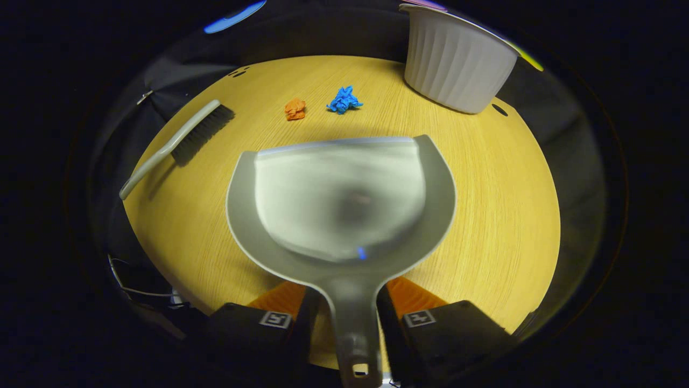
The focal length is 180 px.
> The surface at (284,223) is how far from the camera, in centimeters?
15.5 cm.
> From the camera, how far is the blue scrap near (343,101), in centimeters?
20.7 cm.
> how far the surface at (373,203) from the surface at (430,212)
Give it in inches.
2.1 in.
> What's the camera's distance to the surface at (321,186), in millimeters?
167 mm.
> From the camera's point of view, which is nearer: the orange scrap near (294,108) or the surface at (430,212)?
The surface at (430,212).
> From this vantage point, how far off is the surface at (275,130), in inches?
8.5 in.
